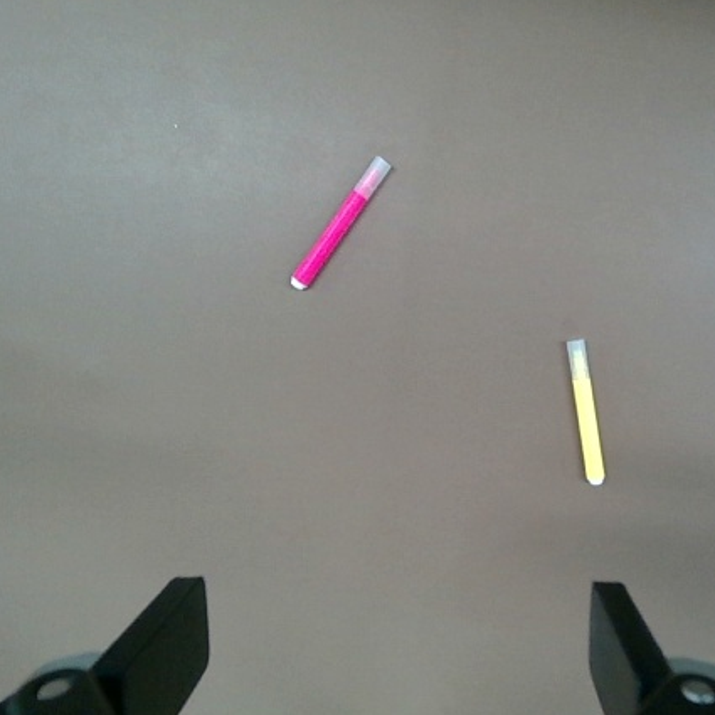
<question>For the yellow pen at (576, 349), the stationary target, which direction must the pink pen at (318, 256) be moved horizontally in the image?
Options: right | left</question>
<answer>right</answer>
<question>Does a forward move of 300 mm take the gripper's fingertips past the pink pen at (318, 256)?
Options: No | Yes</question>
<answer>No</answer>
